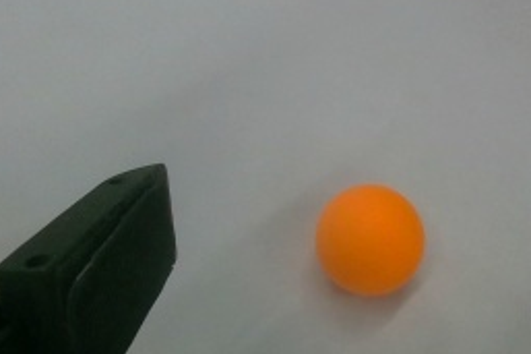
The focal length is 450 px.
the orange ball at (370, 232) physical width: 3.8 cm
